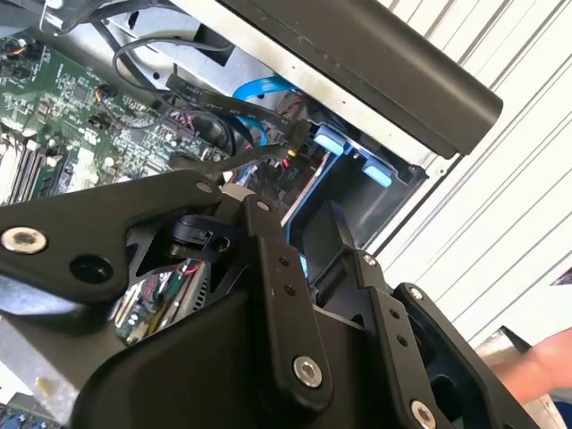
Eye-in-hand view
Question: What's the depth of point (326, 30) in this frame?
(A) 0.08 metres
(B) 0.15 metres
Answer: (B)

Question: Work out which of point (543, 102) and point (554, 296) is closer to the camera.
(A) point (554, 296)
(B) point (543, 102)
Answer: (B)

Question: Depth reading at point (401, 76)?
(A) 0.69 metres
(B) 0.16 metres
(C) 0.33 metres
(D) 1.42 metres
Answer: (B)

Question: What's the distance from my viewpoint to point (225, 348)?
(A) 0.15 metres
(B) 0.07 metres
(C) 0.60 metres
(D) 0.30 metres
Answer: (B)

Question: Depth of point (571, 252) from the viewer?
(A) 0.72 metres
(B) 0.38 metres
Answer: (B)

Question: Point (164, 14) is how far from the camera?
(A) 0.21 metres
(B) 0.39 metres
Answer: (A)

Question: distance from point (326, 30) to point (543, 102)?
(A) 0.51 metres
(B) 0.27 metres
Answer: (B)

